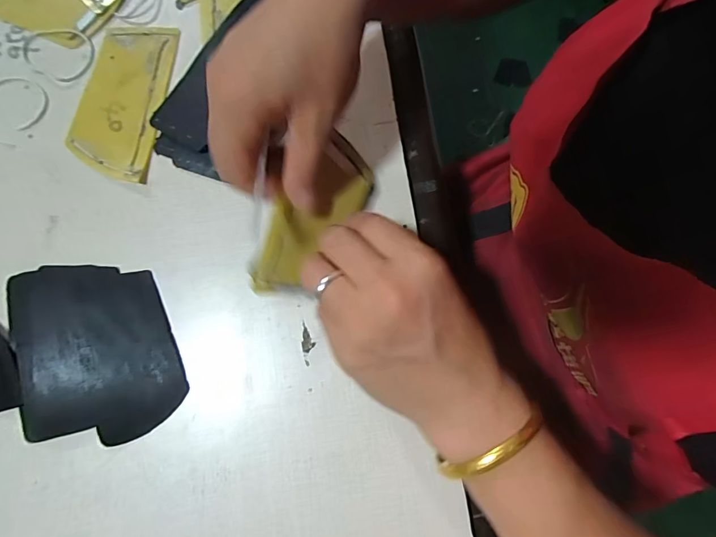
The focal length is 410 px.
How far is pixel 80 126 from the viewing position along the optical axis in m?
0.306

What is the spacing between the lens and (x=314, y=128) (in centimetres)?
22.3

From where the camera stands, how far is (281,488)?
26.3 cm

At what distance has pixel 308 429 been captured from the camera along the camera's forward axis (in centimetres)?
26.8

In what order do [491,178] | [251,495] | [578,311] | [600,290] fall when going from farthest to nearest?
[491,178] > [251,495] > [578,311] > [600,290]

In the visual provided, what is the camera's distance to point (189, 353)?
280 millimetres

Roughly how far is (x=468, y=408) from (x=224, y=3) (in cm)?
33.6

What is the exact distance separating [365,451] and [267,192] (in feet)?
0.573

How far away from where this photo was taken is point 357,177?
284 mm

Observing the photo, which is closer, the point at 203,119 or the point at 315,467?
the point at 315,467

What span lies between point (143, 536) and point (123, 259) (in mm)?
180

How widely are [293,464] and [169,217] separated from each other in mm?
190

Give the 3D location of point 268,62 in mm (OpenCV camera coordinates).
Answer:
(-43, -98, 197)

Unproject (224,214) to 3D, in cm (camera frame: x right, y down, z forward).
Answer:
(-9.6, -3.9, 29.5)

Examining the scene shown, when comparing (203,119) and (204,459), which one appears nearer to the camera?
(204,459)

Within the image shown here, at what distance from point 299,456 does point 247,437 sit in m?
0.036

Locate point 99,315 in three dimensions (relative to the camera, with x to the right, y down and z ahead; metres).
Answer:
(-0.174, 0.032, 0.278)

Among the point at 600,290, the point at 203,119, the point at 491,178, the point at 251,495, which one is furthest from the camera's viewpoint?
the point at 491,178

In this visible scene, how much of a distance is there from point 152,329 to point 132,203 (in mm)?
93

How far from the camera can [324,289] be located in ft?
0.712

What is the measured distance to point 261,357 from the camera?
10.95 inches

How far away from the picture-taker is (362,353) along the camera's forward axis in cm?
20.5
